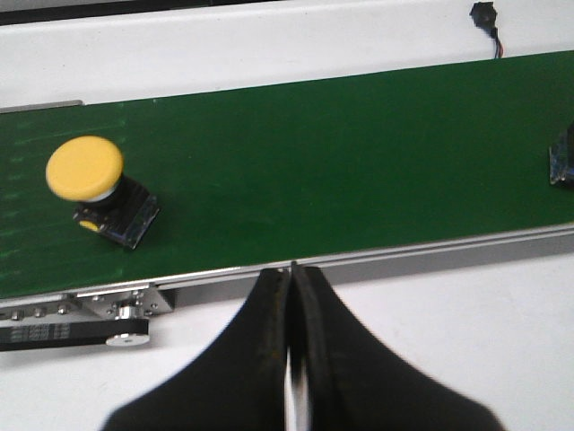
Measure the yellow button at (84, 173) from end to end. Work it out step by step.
Physical span ≈ 3.5 cm
Edge pixels: (84, 136), (84, 200)
Span in the image = 200 - 136 = 64 px
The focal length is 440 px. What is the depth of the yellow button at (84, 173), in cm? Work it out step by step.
Distance from the camera = focal length × physical span / span in the image = 440 × 3.5 / 64 = 24.1 cm
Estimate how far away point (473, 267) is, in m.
0.354
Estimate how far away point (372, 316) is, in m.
0.336
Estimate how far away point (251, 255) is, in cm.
28.5
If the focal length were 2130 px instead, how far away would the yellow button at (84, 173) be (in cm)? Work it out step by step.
Distance from the camera = focal length × physical span / span in the image = 2130 × 3.5 / 64 = 116.5 cm
